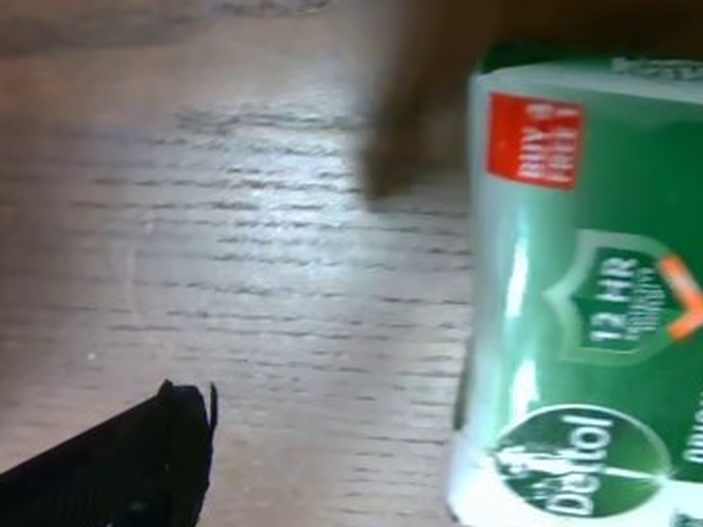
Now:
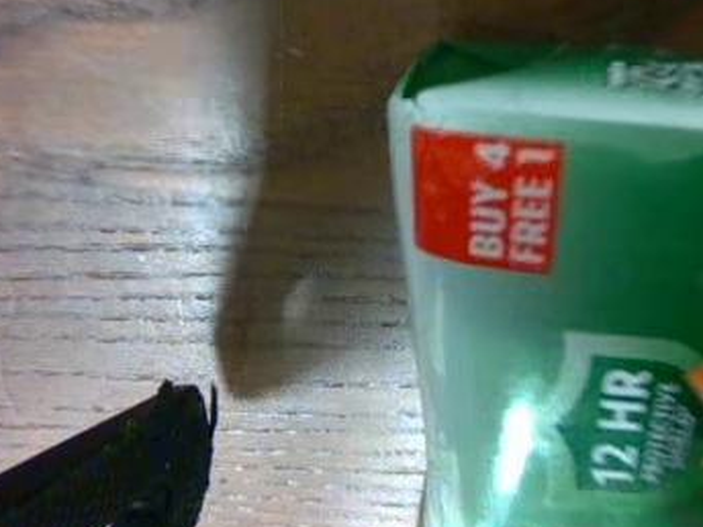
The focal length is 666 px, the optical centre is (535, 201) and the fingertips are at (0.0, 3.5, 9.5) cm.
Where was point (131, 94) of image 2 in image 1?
[268, 69]
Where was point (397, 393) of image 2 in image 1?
[441, 307]
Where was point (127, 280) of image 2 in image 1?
[243, 210]
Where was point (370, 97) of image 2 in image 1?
[447, 77]
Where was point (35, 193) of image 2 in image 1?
[184, 140]
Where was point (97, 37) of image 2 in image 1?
[248, 27]
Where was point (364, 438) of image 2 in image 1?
[413, 344]
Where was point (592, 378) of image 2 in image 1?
[596, 263]
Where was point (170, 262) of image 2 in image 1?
[279, 196]
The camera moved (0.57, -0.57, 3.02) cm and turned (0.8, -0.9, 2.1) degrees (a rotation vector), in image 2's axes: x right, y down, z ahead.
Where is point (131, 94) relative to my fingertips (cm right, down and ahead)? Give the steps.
Match in image 1: (268, 69)
Lens distortion: small
Without the rotation = (268, 69) rotated by (-0.8, 0.9, -2.1) degrees = (276, 89)
Disparity in x = 276 − 131 = 145 px
Pixels from centre = 276 − 535 = -259 px
Depth = (focal length × move right − pixels from centre × move ahead) / disparity = (666 × 0.57 − (-259) × 3.02) / 145 = (379.62 − (-782.18)) / 145 = 1161.8 / 145 = 8.0 cm
Right of the camera = (x − centre x) × depth / focal length = (131 − 535) × 8.0 / 666 = -4.9 cm
Down from the camera = (y − centre y) × depth / focal length = (94 − 201) × 8.0 / 666 = -1.3 cm
Offset = (right, down, depth) − fingertips = (-4.9, -1.3, 8.0) − (0.0, 3.5, 9.5) = (-4.9, -4.8, -1.5) cm
Would the fingertips close on that exact spot? no
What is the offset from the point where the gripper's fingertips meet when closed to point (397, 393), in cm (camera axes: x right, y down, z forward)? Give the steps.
Match in image 1: (441, 307)
Lens distortion: small
Without the rotation = (441, 307) rotated by (-0.8, 0.9, -2.1) degrees = (456, 320)
Disparity in y = 320 − 393 = -73 px
Pixels from centre = 320 − 201 = 119 px
Depth = (focal length × move down − pixels from centre × move ahead) / disparity = (666 × (-0.57) − 119 × 3.02) / (-73) = (-379.62 − 359.38) / (-73) = -739 / (-73) = 10.1 cm
Right of the camera = (x − centre x) × depth / focal length = (397 − 535) × 10.1 / 666 = -2.1 cm
Down from the camera = (y − centre y) × depth / focal length = (393 − 201) × 10.1 / 666 = 2.9 cm
Offset = (right, down, depth) − fingertips = (-2.1, 2.9, 10.1) − (0.0, 3.5, 9.5) = (-2.1, -0.6, 0.6) cm
Would the fingertips close on that exact spot? maybe
